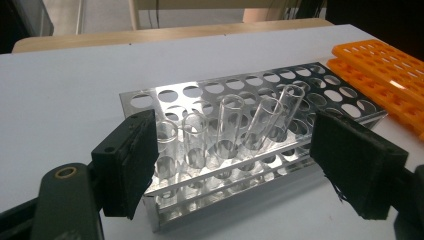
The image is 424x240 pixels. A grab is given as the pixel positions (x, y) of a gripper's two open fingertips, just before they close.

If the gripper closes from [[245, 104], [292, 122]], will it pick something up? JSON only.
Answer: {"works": true}

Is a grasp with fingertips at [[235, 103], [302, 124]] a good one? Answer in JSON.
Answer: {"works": true}

